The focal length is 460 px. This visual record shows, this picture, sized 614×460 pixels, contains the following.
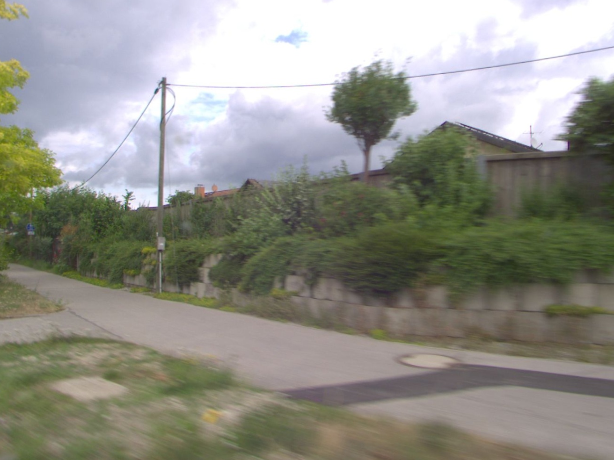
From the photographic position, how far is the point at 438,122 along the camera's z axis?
10.3 meters

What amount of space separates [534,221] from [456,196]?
1.91 metres

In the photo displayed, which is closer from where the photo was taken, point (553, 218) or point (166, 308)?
point (553, 218)

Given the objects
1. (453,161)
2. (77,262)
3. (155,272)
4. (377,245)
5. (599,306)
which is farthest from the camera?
(77,262)

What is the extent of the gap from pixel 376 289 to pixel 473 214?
2.64 meters

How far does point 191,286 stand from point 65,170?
16.6ft

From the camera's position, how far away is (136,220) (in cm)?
2024

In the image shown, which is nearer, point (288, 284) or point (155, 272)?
point (288, 284)

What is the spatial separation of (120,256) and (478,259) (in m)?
15.4

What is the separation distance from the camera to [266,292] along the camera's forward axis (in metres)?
10.0

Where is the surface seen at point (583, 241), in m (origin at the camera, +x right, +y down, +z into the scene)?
(4.01, 0.16, 6.78)

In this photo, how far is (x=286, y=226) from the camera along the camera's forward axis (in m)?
11.6

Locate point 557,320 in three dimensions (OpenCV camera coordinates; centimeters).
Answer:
(349, 121, 651)

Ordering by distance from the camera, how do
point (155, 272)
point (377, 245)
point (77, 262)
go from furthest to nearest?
point (77, 262), point (155, 272), point (377, 245)

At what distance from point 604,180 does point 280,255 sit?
6181 mm

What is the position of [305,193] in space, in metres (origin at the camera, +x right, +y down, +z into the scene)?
(-0.03, -0.88, 11.44)

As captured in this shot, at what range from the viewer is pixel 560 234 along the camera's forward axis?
712cm

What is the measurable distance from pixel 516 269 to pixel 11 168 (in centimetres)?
1018

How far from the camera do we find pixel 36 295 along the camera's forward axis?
1216 centimetres

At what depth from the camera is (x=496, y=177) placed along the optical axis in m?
9.77

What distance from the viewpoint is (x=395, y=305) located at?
7.34m

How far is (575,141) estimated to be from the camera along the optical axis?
8002 millimetres

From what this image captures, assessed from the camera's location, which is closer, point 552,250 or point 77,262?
point 552,250
